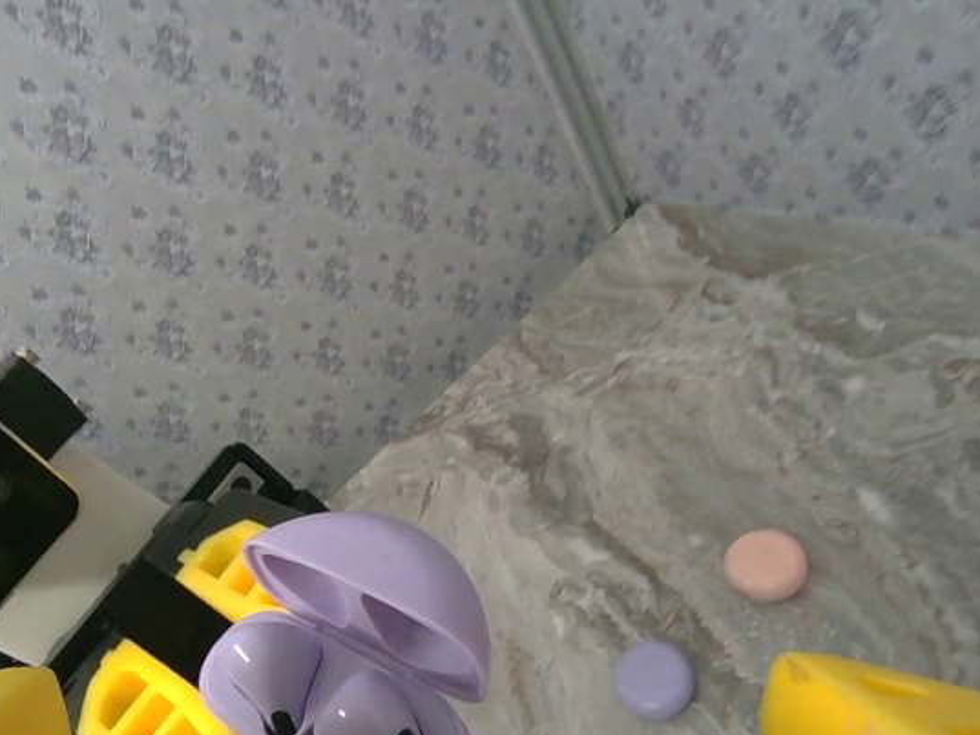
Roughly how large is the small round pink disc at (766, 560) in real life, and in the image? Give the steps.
Physical span ≈ 4.7 cm
Edge pixels: (766, 529), (766, 600)
Span in pixels = 600 − 529 = 71 px
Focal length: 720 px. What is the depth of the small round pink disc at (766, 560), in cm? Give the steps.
Distance = focal length × physical span ÷ span in pixels = 720 × 4.7 ÷ 71 = 47.7 cm
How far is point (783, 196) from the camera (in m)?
0.714
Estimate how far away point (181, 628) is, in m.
0.177
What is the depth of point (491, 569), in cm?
59.6
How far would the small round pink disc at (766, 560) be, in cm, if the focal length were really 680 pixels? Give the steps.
Distance = focal length × physical span ÷ span in pixels = 680 × 4.7 ÷ 71 = 45.0 cm
